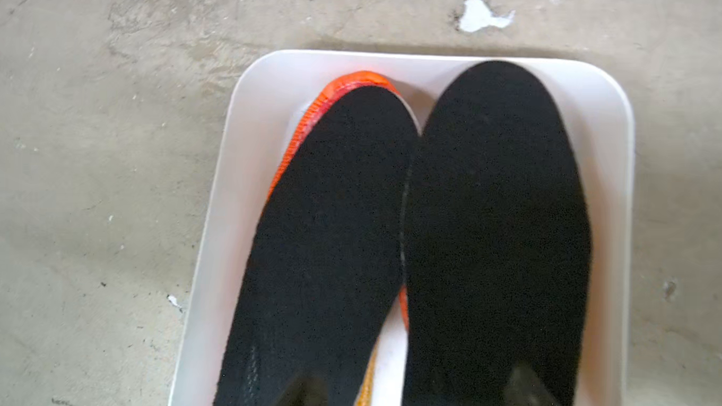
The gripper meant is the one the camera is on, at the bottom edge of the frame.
[request] Compute the lateral displacement of the black insole at <495, 222> from the center of the fingertips.
[reply] The left-right offset of the black insole at <495, 222> with respect to the end effector is 36 millimeters right.
[request] how far do the fingers have to go forward to get to the black insole at <495, 222>
[reply] Ignoring sideways offset, the black insole at <495, 222> is ahead of the fingertips along the gripper's axis by 69 millimeters.
[request] Looking through the gripper camera, what's the vertical distance between the gripper's aim line and the black insole at <495, 222>?
[reply] The vertical component of the black insole at <495, 222>'s offset from the gripper axis, in the wrist image, is 6 millimeters up.
